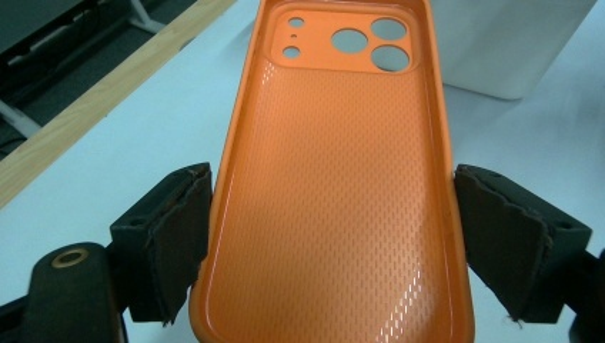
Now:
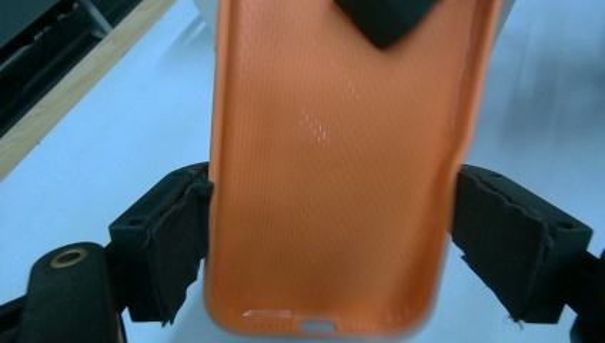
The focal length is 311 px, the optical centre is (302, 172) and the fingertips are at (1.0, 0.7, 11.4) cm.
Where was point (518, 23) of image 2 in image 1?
[566, 57]
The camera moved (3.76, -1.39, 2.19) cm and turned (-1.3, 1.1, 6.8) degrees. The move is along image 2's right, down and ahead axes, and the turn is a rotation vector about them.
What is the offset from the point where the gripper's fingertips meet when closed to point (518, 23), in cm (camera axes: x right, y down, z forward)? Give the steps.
In image 1: (566, 57)
Lens distortion: small
Without the rotation = (566, 57) rotated by (1.3, -1.1, -6.8) degrees = (543, 21)
Shift in x = 543 - 518 = 25 px
Pixels from centre = 543 - 302 = 241 px
Depth = (focal length × move right - pixels from centre × move ahead) / shift = (311 × 3.76 - 241 × 2.19) / 25 = (1169.36 - 527.79) / 25 = 641.57 / 25 = 25.7 cm
Right of the camera ≈ 18.1 cm
Down from the camera ≈ -12.4 cm
From the fingertips = (right, down, depth) - fingertips = (18.1, -12.4, 25.7) - (1.0, 0.7, 11.4) = (17.1, -13.1, 14.3) cm
Between the fingers? no
